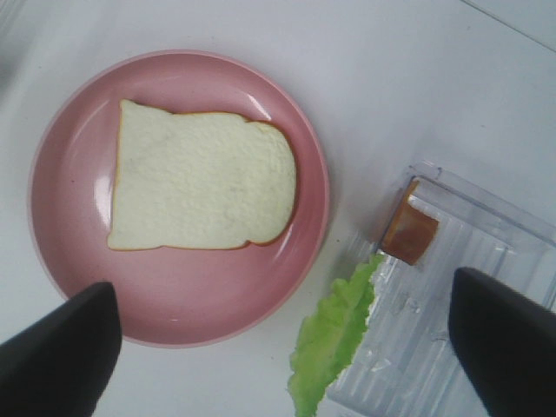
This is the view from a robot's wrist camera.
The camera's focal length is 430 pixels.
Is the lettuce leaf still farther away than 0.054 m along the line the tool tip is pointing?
Yes
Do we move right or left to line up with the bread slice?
Left
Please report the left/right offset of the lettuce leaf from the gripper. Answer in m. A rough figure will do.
Right 0.04 m
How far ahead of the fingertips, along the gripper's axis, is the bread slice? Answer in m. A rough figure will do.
Roughly 0.19 m
